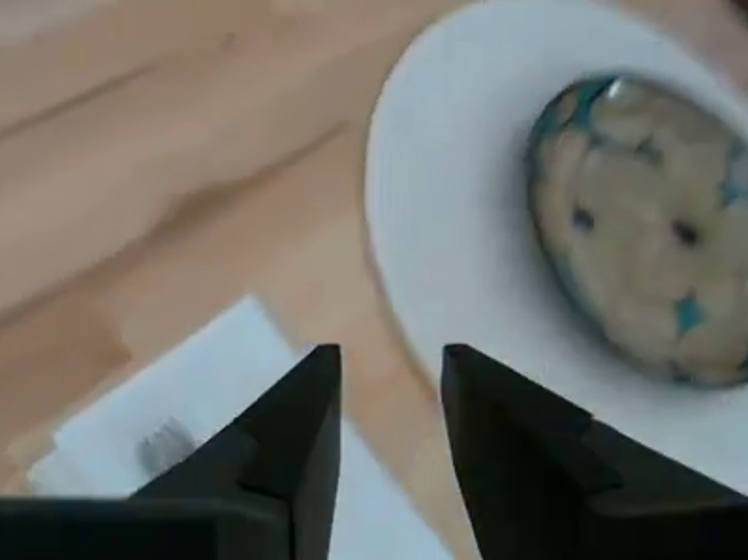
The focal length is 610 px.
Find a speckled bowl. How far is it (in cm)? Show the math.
Pixel: (660, 215)
Edge pixels: (589, 77), (741, 382)
Apparent size = √((741 - 589)² + (382 - 77)²) = 341 px
True size ≈ 21.4 cm
Depth = focal length · true size / apparent size = 610 · 21.4 / 341 = 38.3 cm
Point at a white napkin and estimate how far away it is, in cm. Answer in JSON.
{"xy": [209, 378], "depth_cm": 29.1}
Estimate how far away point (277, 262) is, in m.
0.321
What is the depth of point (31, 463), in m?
0.257
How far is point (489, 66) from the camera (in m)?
0.412
